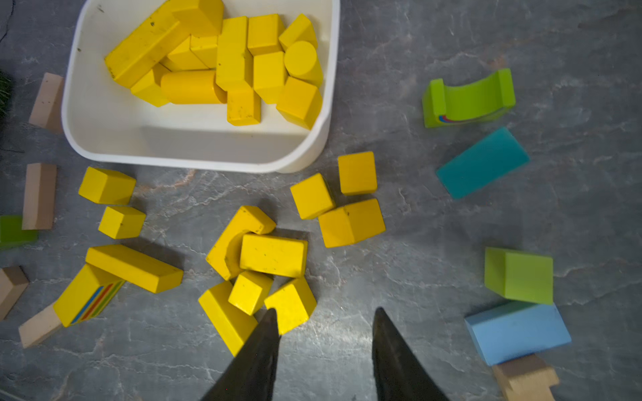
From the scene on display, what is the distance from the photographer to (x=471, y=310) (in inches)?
7.39

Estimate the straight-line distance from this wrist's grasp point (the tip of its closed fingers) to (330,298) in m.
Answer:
0.121

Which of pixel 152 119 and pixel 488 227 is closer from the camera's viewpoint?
pixel 488 227

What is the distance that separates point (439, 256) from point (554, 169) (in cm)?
11.4

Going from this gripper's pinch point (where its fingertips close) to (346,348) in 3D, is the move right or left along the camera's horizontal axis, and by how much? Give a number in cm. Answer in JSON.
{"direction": "right", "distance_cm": 2.2}

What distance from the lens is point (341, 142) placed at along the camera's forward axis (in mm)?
221

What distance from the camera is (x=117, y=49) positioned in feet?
0.717

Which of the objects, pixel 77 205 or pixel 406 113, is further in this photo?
pixel 77 205

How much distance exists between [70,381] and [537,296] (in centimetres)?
46.1

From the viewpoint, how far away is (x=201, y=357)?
0.227 metres

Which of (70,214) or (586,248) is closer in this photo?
(586,248)

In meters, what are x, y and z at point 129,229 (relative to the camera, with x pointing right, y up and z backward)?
(-0.206, -0.034, -0.240)

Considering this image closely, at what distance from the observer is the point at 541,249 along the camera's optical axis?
0.183m

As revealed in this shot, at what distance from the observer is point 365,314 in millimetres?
203

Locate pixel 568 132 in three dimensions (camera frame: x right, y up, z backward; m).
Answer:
(0.205, 0.048, -0.187)

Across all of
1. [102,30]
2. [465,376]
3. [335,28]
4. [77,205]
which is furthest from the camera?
[77,205]

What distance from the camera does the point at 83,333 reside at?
25.5 centimetres

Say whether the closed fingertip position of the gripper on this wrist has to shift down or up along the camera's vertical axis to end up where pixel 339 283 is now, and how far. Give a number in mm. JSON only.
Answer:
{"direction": "down", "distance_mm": 25}

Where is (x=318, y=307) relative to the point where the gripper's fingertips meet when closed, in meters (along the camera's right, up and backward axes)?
(-0.004, -0.047, -0.115)

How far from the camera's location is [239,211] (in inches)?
7.95

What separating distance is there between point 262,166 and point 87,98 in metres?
0.197

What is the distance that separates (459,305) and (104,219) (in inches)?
13.78

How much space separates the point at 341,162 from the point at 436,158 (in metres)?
0.089

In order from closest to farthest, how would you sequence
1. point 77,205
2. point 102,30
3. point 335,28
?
point 335,28 → point 102,30 → point 77,205

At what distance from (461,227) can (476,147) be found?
6.3 centimetres

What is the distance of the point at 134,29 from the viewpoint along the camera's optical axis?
0.239 meters

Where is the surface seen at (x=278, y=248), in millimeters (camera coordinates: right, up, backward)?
(-40, -46, -206)
